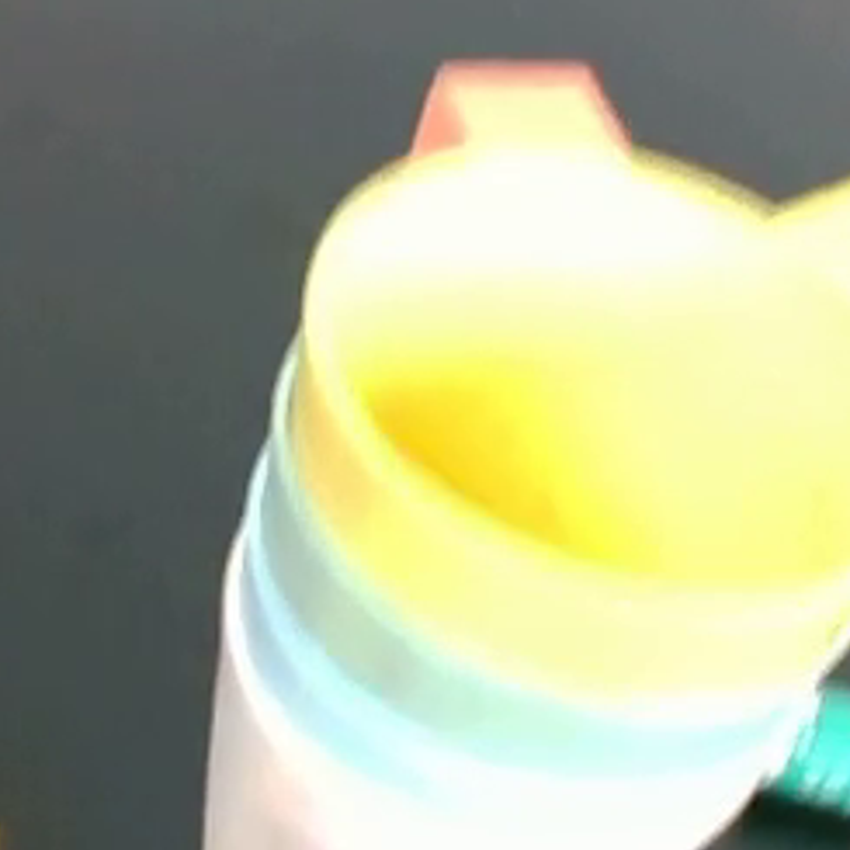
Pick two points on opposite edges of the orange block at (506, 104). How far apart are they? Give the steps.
True span ≈ 4.0 cm
Opposite edges: (426, 109), (606, 100)
Apparent span = √((606 − 426)² + (109 − 100)²) = 180 px
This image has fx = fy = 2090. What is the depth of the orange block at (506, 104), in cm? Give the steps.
Distance from the camera = focal length × true span / apparent span = 2090 × 4.0 / 180 = 46.4 cm
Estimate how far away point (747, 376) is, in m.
0.283
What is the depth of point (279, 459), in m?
0.248
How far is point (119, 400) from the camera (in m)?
0.394
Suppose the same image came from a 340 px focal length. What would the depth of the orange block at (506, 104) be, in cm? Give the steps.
Distance from the camera = focal length × true span / apparent span = 340 × 4.0 / 180 = 7.6 cm
